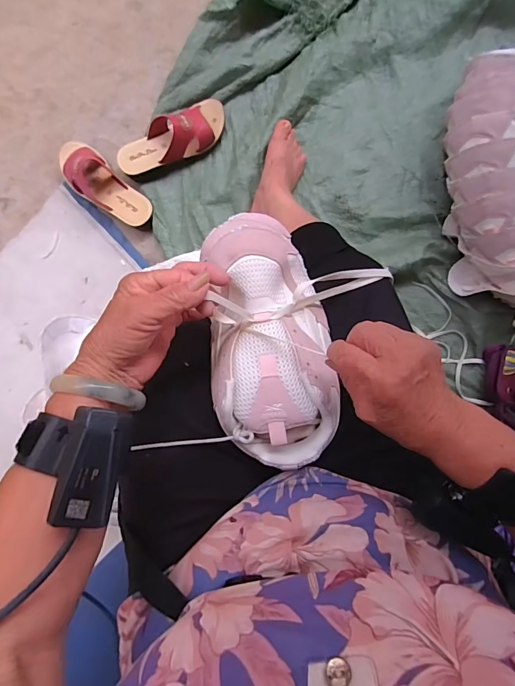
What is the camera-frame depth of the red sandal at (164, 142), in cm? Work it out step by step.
Opposite edges: (116, 157), (224, 119)
True span parallel to the image plane ≈ 22.4 cm
Span in pixels = √((224 - 116)² + (157 - 119)²) = 114 px
Focal length ≈ 380 px
Distance from the camera = focal length · true span / span in pixels = 380 · 22.4 / 114 = 74.7 cm
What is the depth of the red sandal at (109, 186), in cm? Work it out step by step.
Opposite edges: (62, 147), (145, 225)
True span parallel to the image plane ≈ 22.7 cm
Span in pixels = √((145 - 62)² + (225 - 147)²) = 114 px
Distance from the camera = focal length · true span / span in pixels = 380 · 22.7 / 114 = 75.7 cm
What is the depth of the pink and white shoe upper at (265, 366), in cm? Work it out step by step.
Opposite edges: (242, 213), (289, 470)
True span parallel to the image plane ≈ 25.9 cm
Span in pixels = √((289 - 242)² + (470 - 213)²) = 261 px
Distance from the camera = focal length · true span / span in pixels = 380 · 25.9 / 261 = 37.7 cm
